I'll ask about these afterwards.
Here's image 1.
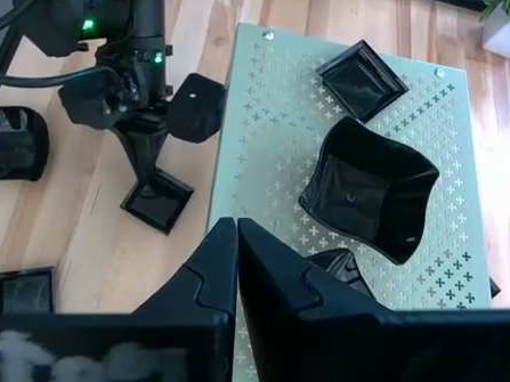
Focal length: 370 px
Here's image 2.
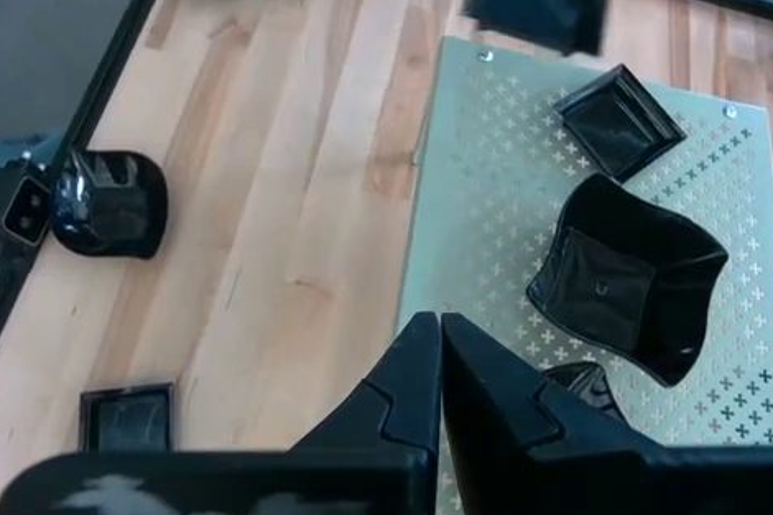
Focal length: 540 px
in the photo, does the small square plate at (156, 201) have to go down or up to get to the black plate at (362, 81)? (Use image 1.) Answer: up
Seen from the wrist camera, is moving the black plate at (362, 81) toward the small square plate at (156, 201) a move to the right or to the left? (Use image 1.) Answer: left
